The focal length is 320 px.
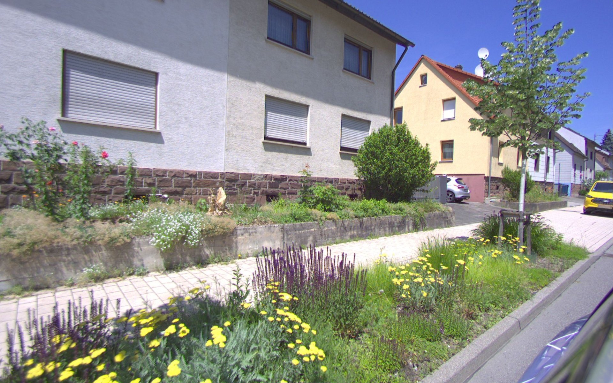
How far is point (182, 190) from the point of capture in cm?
770

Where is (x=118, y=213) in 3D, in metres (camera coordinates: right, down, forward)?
(-3.60, 0.48, 6.21)

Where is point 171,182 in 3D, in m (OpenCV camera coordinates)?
(-3.09, -0.12, 7.52)

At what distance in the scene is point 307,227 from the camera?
6680 mm

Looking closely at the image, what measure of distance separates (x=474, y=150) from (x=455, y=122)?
228 centimetres

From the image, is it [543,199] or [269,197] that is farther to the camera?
[543,199]

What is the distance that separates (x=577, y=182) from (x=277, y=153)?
44.8m

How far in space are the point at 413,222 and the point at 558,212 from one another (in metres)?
13.8

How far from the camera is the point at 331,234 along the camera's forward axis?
715cm

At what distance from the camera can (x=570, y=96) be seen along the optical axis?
19.7 feet

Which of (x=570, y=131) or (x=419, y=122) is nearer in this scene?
(x=419, y=122)

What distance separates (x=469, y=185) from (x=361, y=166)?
13.5m

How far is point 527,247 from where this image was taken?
666cm

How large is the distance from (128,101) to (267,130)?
12.2 feet

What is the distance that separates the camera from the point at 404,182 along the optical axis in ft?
33.2

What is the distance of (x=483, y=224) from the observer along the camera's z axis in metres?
7.18

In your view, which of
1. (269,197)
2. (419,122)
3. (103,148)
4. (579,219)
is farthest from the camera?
(419,122)

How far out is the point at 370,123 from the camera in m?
12.5

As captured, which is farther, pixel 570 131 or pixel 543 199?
pixel 570 131

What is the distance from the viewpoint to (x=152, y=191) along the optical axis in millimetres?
6579

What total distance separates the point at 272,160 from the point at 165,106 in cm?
325

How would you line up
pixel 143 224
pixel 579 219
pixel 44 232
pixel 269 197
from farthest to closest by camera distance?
1. pixel 579 219
2. pixel 269 197
3. pixel 143 224
4. pixel 44 232

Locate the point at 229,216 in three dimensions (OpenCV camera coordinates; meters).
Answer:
(-1.40, 0.53, 6.09)
